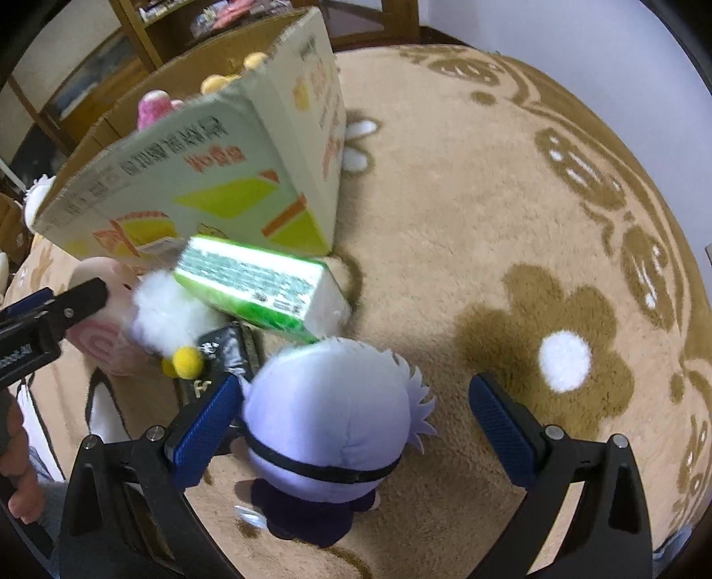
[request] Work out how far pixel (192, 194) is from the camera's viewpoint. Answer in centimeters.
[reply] 10.1 centimeters
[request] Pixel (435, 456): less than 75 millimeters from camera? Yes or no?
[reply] no
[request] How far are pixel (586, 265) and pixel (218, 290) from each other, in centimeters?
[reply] 20.8 centimeters
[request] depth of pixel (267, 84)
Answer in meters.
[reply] 0.067 meters
